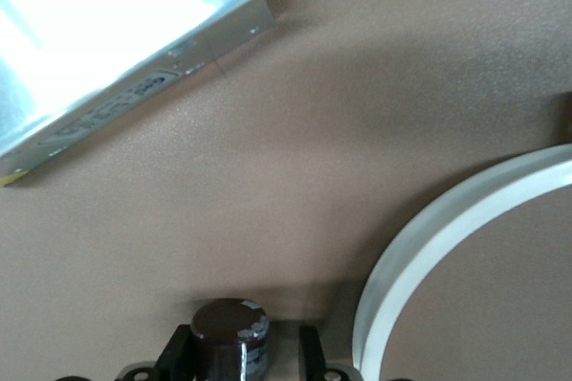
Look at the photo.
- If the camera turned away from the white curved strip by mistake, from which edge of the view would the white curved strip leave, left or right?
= right
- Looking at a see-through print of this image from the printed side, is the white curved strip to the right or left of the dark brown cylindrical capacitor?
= right
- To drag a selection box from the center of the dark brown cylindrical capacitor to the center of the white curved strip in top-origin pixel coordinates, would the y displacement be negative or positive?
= negative
